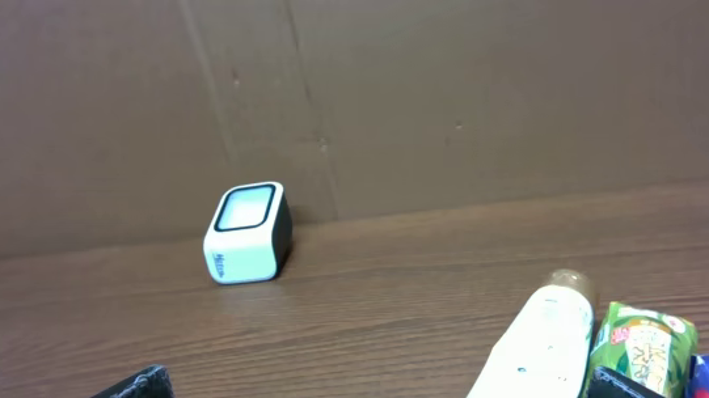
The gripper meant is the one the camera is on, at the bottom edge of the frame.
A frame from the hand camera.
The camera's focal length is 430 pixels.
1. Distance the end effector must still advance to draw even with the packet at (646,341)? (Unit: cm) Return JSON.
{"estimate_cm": 14.3}
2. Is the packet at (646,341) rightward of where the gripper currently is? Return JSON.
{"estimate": true}
